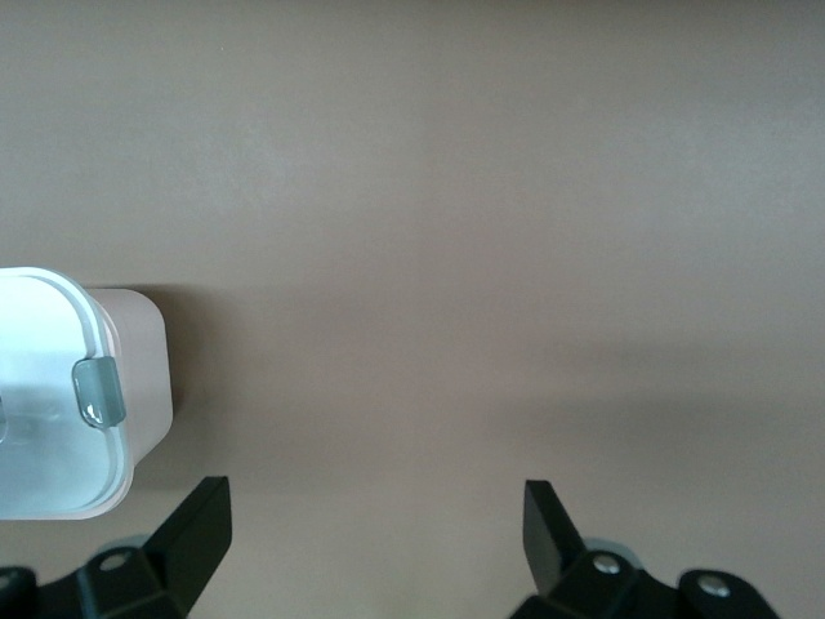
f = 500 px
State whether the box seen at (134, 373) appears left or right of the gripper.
left
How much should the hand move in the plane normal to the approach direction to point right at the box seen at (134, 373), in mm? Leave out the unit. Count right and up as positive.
[-269, -41]
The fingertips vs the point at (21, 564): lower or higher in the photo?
higher
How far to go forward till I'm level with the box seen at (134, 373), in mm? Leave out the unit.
335
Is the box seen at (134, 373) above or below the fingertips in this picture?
above
